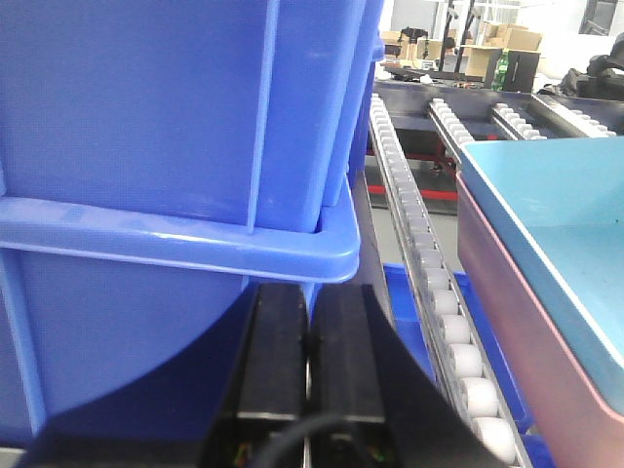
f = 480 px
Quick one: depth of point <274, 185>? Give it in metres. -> Maybe 0.215 metres.
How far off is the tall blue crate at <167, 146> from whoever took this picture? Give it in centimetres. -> The tall blue crate at <167, 146> sits about 19.5 centimetres away.
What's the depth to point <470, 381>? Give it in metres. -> Roughly 0.398 metres.
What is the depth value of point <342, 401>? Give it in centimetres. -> Close to 7.5 centimetres.
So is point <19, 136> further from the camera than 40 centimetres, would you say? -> No.
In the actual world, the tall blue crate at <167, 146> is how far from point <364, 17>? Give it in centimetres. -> approx 9.5 centimetres
